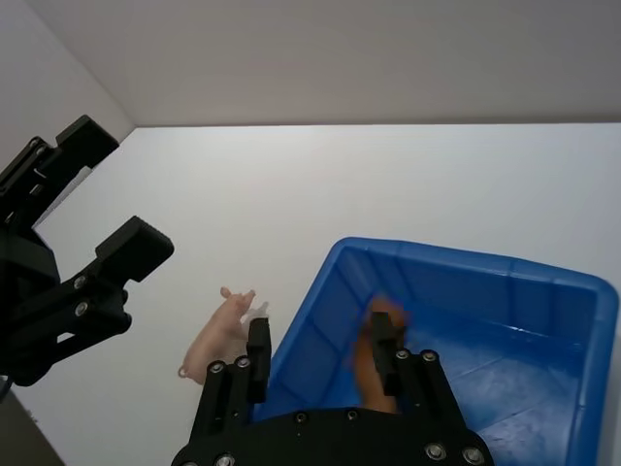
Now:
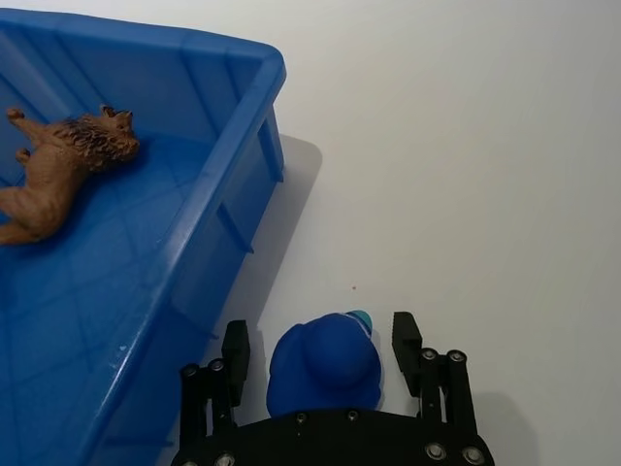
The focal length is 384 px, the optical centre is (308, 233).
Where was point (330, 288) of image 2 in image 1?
out of view
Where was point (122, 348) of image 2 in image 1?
out of view
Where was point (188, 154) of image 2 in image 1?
[484, 335]
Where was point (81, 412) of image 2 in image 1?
out of view
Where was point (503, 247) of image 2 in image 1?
out of view
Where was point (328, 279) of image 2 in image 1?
out of view
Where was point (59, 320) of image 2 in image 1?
out of view
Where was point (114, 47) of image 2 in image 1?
[444, 268]
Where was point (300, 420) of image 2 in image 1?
on the gripper
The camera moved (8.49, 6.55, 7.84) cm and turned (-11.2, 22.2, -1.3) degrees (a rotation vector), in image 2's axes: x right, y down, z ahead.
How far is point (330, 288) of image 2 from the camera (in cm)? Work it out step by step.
Same point in image 1: out of view, so can't triangulate
Depth by eye ≈ 19.2 cm
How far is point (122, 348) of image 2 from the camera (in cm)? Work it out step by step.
Same point in image 1: out of view, so can't triangulate
Depth by eye ≈ 11.8 cm
